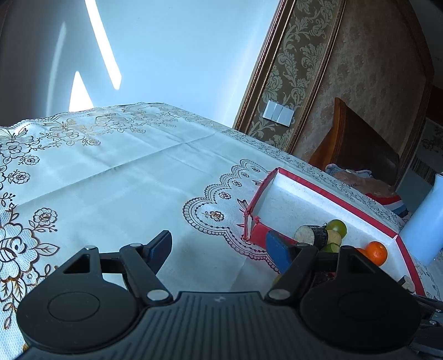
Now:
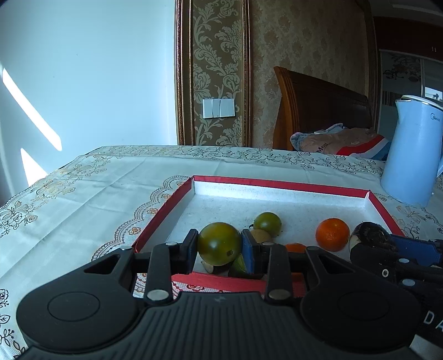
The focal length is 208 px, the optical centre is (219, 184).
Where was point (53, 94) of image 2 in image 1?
[132, 34]
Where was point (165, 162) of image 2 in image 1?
[235, 143]
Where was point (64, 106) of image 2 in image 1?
[139, 50]
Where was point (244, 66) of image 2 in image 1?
[313, 86]
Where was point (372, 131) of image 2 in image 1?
[392, 189]
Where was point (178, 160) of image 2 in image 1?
[247, 147]
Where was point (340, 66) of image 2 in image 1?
[388, 119]
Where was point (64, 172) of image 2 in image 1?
[126, 111]
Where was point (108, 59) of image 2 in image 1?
[199, 26]
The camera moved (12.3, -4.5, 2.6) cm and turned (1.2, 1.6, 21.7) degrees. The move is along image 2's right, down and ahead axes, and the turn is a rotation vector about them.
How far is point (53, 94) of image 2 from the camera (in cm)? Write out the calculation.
Match in image 1: (132, 34)
Lens distortion: too large to triangulate
Depth by eye ≈ 58.1 cm
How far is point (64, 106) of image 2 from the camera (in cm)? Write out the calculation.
Match in image 1: (139, 50)
Lens distortion: too large to triangulate
Depth by eye ≈ 62.8 cm
